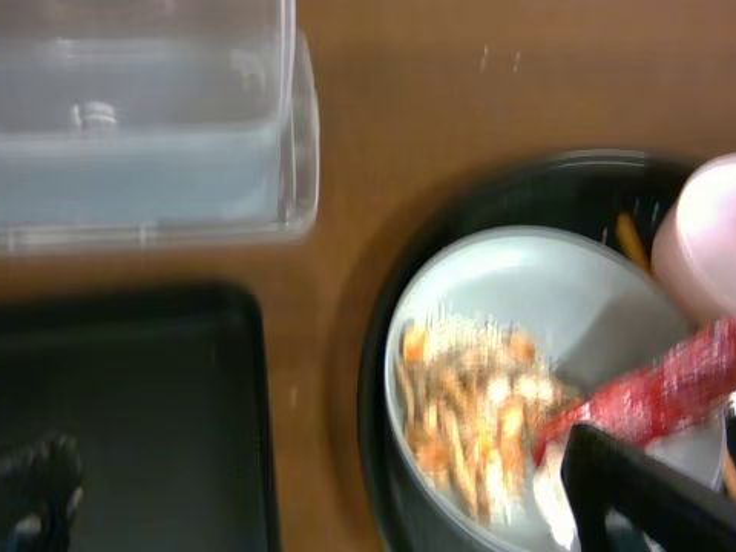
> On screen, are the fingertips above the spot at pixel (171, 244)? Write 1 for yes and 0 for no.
0
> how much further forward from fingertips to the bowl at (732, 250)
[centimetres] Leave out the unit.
23.8
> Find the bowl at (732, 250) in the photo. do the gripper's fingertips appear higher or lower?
lower
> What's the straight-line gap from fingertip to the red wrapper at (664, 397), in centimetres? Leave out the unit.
24.9
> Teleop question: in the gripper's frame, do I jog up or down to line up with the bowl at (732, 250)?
down
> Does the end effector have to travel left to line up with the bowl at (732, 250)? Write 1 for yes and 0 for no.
0
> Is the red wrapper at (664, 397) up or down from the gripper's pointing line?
down
